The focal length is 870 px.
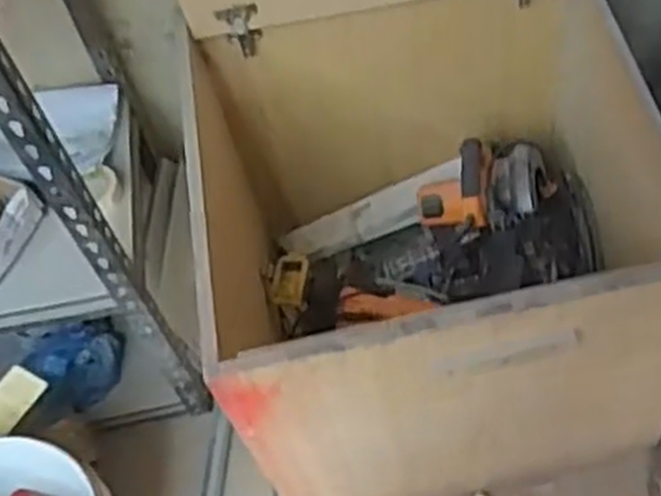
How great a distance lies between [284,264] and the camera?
4.965 feet

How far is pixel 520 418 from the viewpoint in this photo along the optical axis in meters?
1.273

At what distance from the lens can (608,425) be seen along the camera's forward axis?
1.354 meters

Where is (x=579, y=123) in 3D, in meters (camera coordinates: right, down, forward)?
(0.437, -0.218, 1.475)

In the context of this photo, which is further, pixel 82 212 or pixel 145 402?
pixel 145 402

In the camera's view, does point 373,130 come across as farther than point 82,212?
Yes

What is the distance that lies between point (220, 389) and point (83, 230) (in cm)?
30.6

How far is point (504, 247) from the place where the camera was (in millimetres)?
1538

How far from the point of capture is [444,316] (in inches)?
39.36

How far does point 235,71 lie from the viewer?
144.0 centimetres

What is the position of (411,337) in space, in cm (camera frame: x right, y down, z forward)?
(9.4, 10.2, 97.7)

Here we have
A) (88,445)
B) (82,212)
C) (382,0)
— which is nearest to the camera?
(82,212)

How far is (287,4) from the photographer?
1334mm

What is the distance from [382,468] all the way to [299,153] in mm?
618

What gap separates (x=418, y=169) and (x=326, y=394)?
0.752m

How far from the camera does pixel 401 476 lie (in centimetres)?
131.7

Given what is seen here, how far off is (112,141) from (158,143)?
13.1 centimetres

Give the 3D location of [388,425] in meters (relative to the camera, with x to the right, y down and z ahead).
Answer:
(0.082, 0.241, 1.168)

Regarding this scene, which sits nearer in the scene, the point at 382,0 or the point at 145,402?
the point at 382,0

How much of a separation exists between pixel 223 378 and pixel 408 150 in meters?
0.801

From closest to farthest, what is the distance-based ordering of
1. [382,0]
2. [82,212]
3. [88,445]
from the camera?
[82,212]
[382,0]
[88,445]

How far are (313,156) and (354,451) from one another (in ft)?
2.051

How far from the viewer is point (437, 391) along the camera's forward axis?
111.0 centimetres
